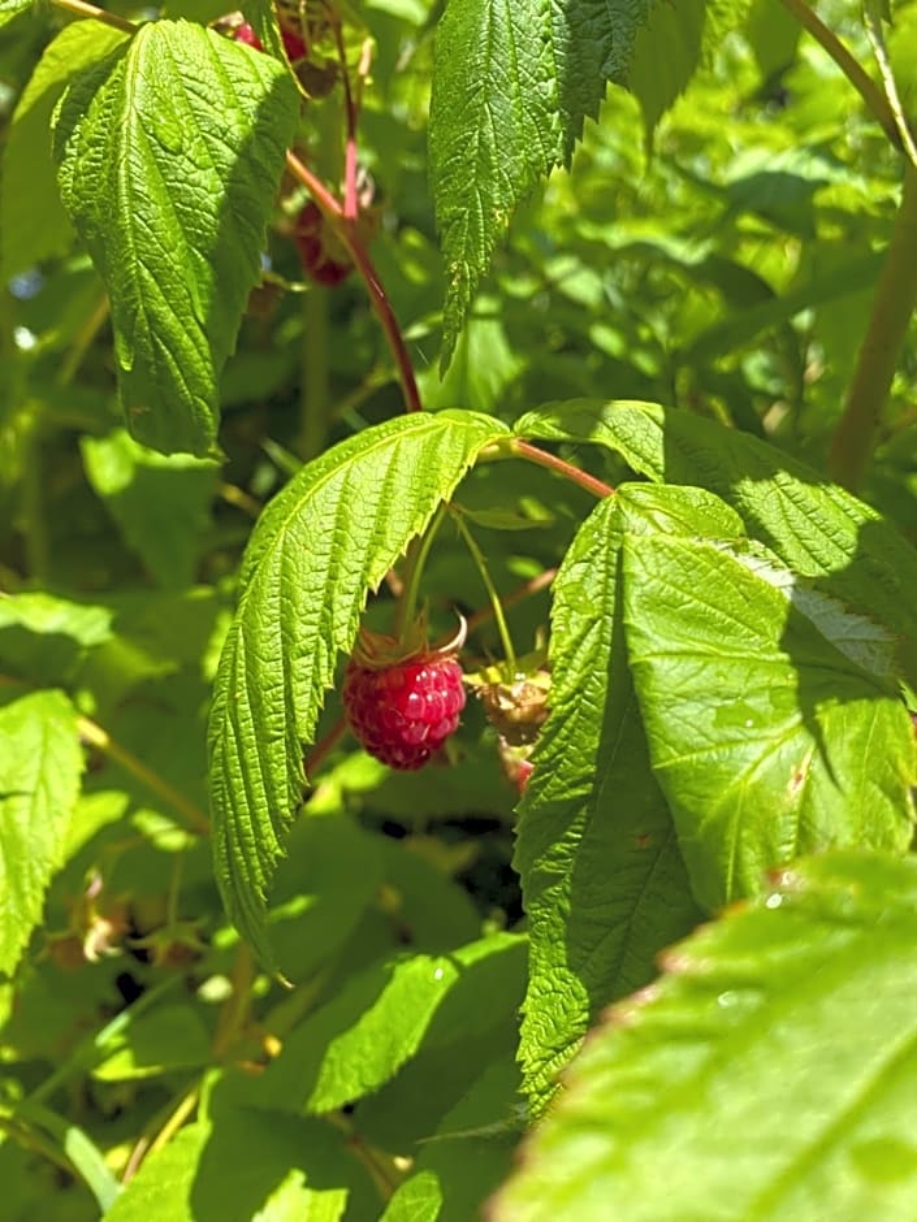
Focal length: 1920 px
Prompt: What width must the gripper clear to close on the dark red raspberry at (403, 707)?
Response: 15 mm.

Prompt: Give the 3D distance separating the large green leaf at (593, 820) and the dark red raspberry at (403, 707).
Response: 55 mm.

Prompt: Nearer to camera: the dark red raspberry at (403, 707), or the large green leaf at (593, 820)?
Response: The large green leaf.

